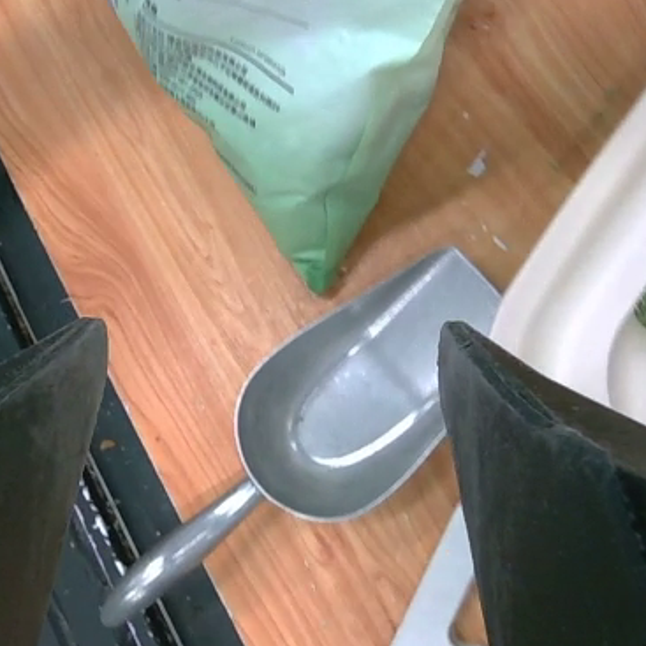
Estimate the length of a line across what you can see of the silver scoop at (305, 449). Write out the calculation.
True size ≈ 20.7 cm
Edge pixels: (154, 601), (481, 274)
Size in the image = sqrt((481 - 154)^2 + (601 - 274)^2) = 462 px
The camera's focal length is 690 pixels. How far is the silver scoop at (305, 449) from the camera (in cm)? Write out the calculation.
Depth = focal length * true size / size in the image = 690 * 20.7 / 462 = 30.9 cm
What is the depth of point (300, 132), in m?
0.277
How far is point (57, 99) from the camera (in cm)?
41.8
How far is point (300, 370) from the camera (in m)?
0.332
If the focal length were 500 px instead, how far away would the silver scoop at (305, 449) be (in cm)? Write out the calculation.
Depth = focal length * true size / size in the image = 500 * 20.7 / 462 = 22.4 cm
